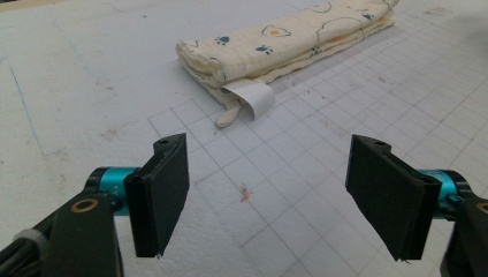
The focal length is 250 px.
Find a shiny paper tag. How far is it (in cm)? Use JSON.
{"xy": [251, 97], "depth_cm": 19.5}
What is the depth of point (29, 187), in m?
0.151
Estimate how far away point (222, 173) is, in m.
0.166
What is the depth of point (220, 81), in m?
0.198
